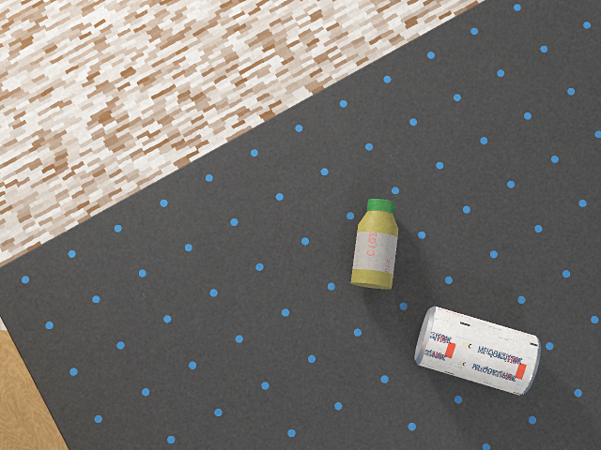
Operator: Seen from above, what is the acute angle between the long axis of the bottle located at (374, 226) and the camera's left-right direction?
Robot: about 82 degrees
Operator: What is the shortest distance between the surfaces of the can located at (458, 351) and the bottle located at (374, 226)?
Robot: about 46 mm
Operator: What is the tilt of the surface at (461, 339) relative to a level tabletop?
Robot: about 7 degrees
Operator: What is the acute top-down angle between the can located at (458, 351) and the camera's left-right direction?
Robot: about 17 degrees
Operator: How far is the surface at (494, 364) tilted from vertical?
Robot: about 70 degrees
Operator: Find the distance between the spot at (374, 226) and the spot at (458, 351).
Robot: about 162 mm
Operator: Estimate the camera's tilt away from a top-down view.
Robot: about 9 degrees
